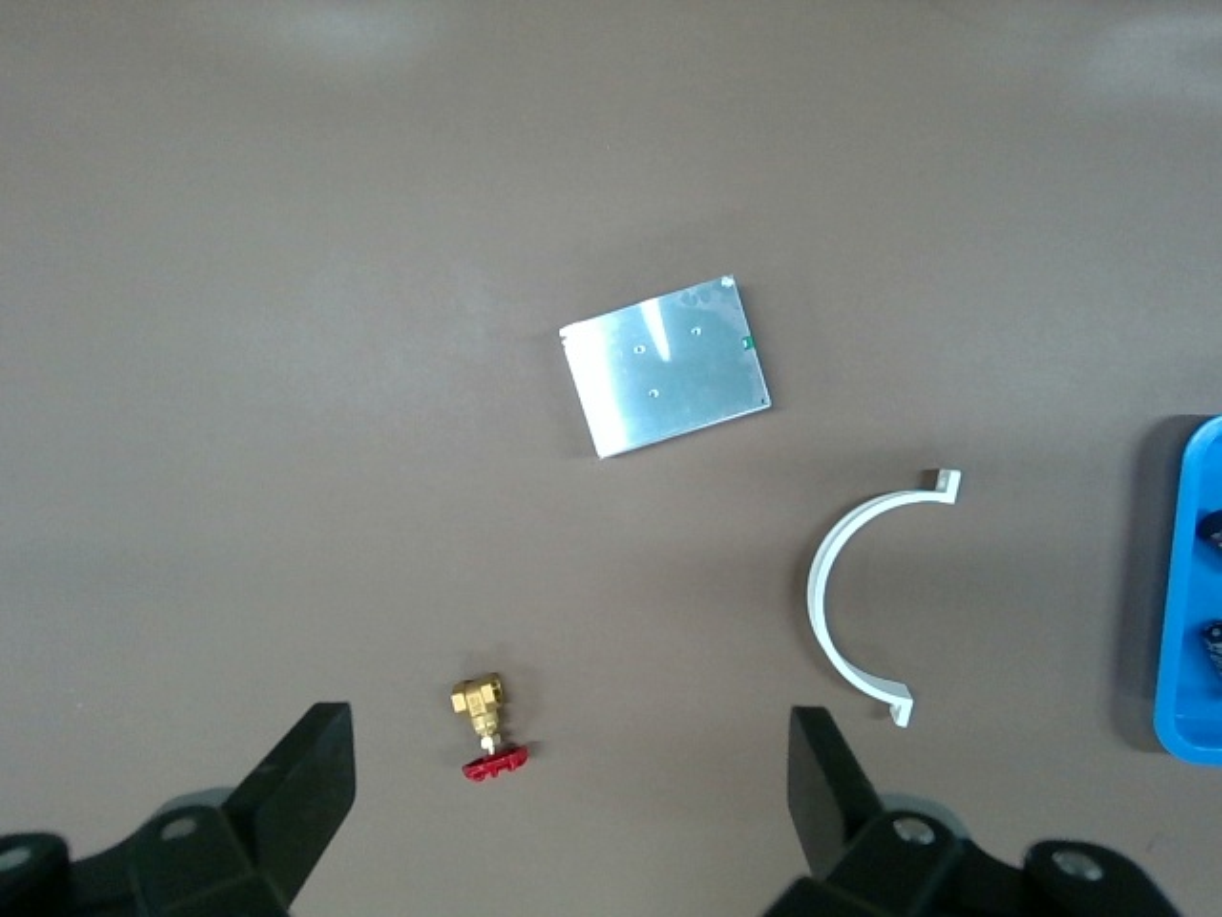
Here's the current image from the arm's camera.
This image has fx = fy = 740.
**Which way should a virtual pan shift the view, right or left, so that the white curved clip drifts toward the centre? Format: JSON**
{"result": "right"}

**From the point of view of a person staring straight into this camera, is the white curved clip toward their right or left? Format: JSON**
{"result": "left"}

